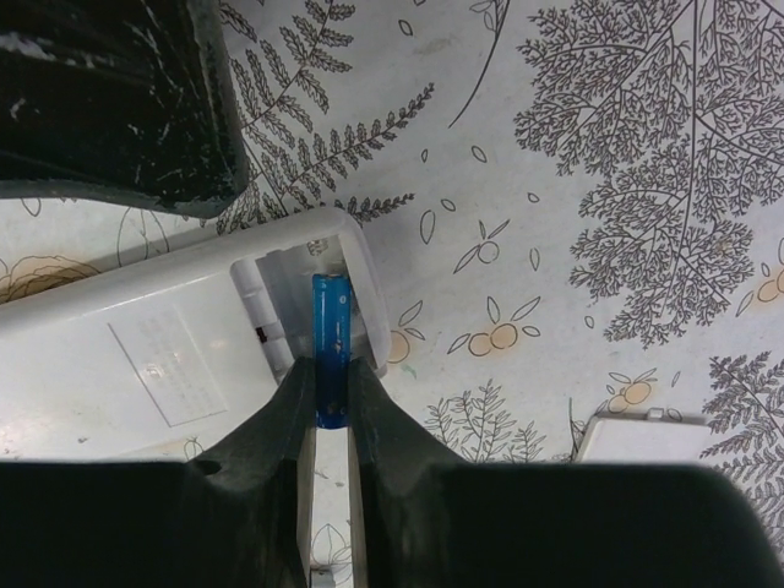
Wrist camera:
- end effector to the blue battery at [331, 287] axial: 0.7cm.
